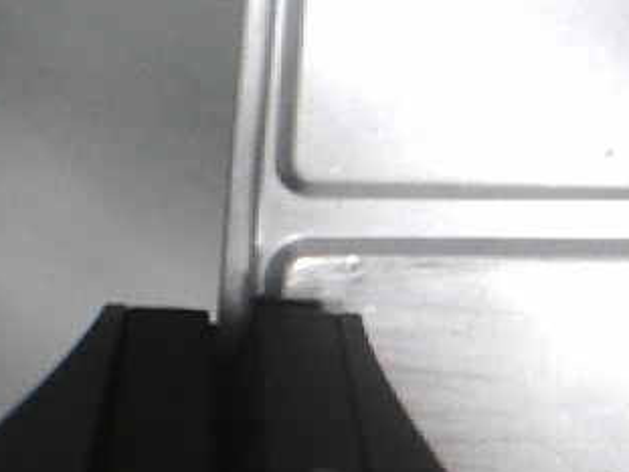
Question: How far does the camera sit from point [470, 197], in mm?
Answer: approx. 137 mm

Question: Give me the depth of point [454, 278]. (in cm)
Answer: approx. 13.8 cm

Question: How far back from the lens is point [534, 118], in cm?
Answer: approx. 14.1 cm

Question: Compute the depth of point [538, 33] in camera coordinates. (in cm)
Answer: approx. 13.8 cm

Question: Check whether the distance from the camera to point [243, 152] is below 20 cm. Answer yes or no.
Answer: yes

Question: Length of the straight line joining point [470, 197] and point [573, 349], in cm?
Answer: approx. 2.7 cm

